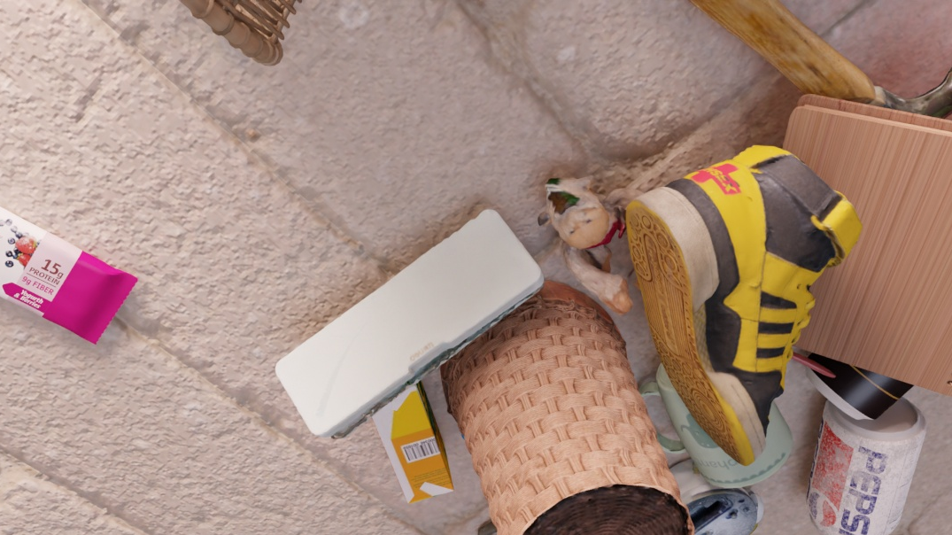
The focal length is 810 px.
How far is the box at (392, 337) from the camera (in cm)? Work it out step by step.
Opposite edges: (296, 408), (521, 242)
True span ≈ 20.0 cm
Span in the image = √((521 − 296)² + (408 − 242)²) = 280 px
Depth = focal length × true span ÷ span in the image = 810 × 20.0 ÷ 280 = 57.9 cm
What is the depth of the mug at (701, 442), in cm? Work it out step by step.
Opposite edges: (640, 392), (793, 445)
True span ≈ 13.6 cm
Span in the image = √((793 − 640)² + (445 − 392)²) = 162 px
Depth = focal length × true span ÷ span in the image = 810 × 13.6 ÷ 162 = 68.0 cm
